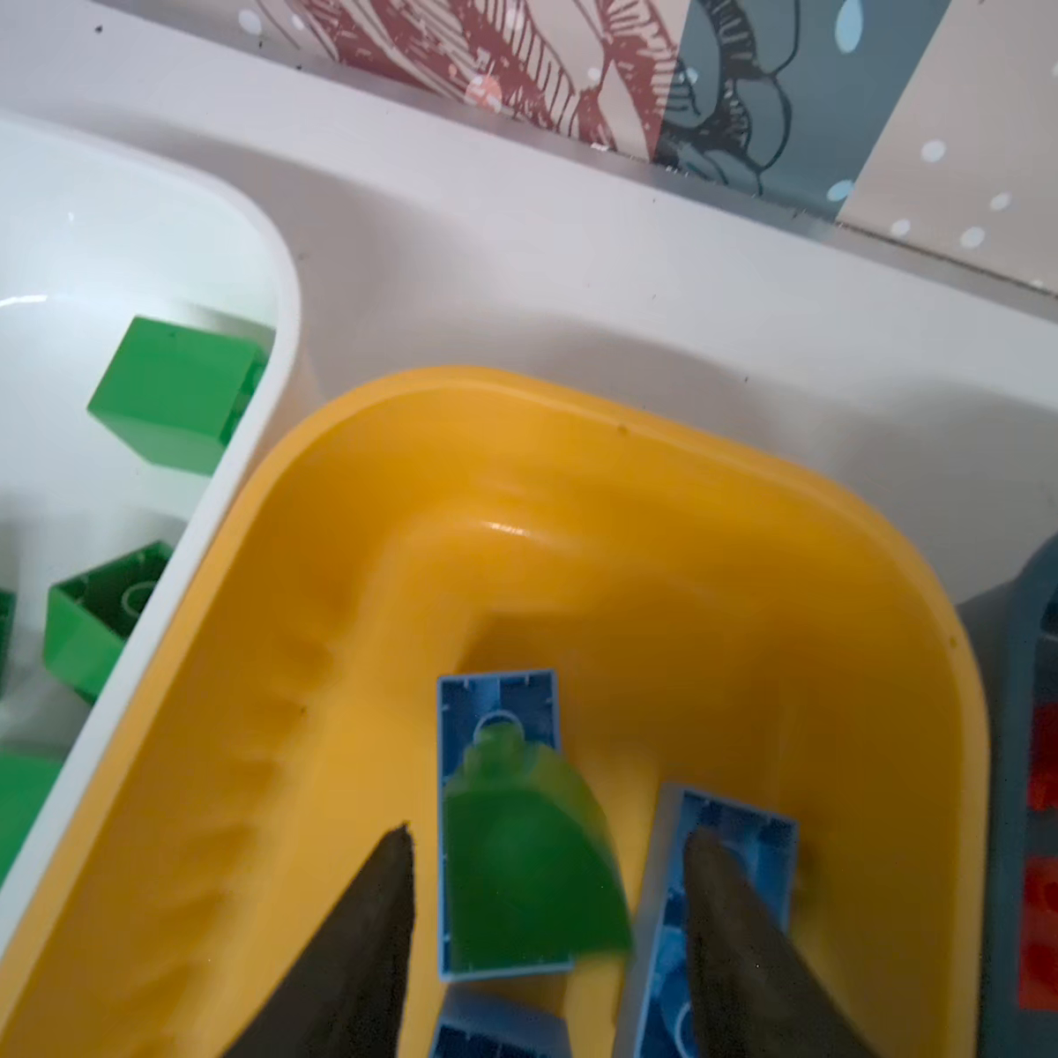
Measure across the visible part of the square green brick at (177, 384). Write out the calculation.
True size: about 4.1 cm
Endpoints: (142, 456), (204, 331)
Apparent size = sqrt((204 - 142)^2 + (456 - 331)^2) = 140 px
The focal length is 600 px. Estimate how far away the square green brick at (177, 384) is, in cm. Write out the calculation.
Distance = focal length * true size / apparent size = 600 * 4.1 / 140 = 17.6 cm
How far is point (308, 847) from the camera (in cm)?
16.2
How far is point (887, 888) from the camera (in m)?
0.13
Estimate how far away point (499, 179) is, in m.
0.24
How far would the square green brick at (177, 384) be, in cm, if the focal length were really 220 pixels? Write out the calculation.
Distance = focal length * true size / apparent size = 220 * 4.1 / 140 = 6.4 cm
